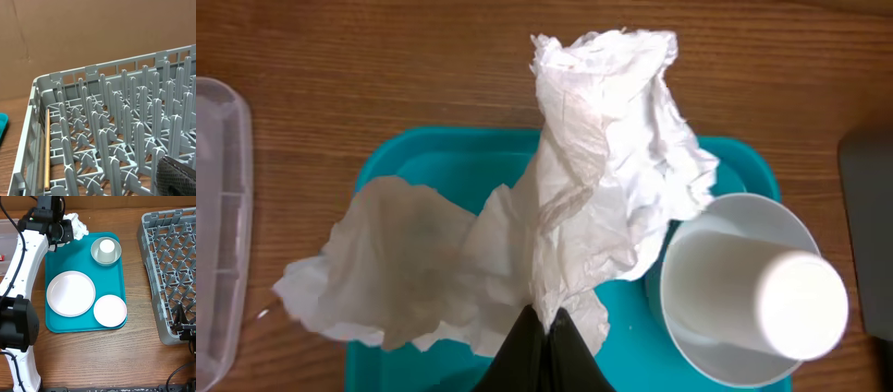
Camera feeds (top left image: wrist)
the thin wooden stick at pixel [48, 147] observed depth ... 353 mm
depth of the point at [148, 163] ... 311 mm
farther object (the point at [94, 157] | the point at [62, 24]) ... the point at [62, 24]
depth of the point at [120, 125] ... 392 mm
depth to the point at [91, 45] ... 579 mm
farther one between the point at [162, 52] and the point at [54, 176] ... the point at [162, 52]
